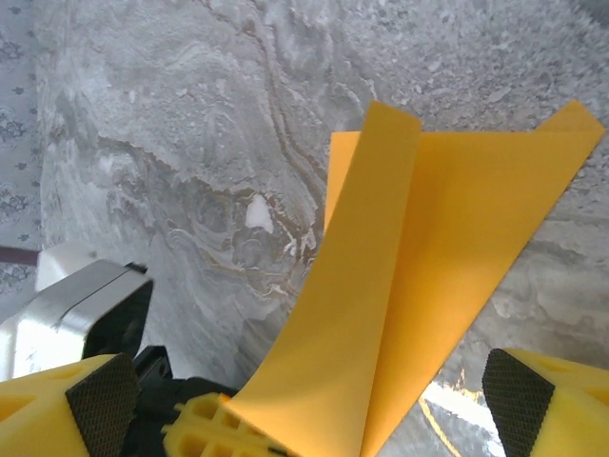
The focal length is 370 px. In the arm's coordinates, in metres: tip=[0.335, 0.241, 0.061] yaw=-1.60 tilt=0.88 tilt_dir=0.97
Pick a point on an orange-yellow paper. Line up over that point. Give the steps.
Orange-yellow paper: pixel (481, 190)
Going straight down, the gripper lands at: (395, 335)
Gap right in the picture ≈ 0.026 m
Gap up in the picture ≈ 0.046 m
Picture right, in the arm's axes = (cos(yaw), sin(yaw)) = (cos(-1.60), sin(-1.60)) = (-0.029, -1.000)
Picture up, in the arm's axes = (-sin(yaw), cos(yaw)) = (1.000, -0.029)
Move = gap right * picture right + gap up * picture up = 0.026 * (-0.029, -1.000) + 0.046 * (1.000, -0.029) = (0.045, -0.027) m
New position = tip + move = (0.335, 0.241) + (0.045, -0.027) = (0.380, 0.214) m
Distance to move = sqrt(0.045^2 + (-0.027)^2) = 0.052 m
Lined up before moving (within 0.02 m)? 0.052 >= 0.02, so no
